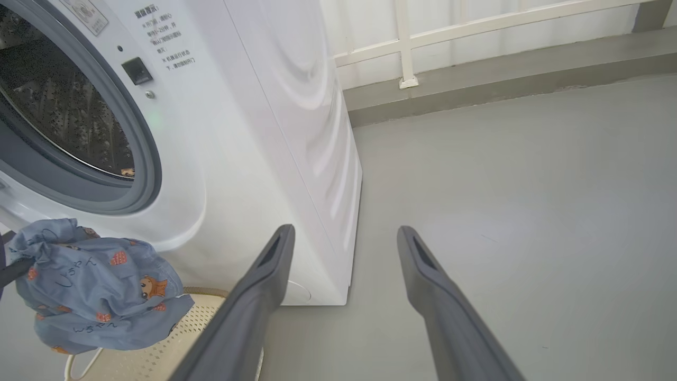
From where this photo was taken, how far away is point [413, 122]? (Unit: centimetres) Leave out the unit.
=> 88.6
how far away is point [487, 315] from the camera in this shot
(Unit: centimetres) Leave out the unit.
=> 39.1
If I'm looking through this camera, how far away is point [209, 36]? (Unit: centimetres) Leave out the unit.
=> 19.9
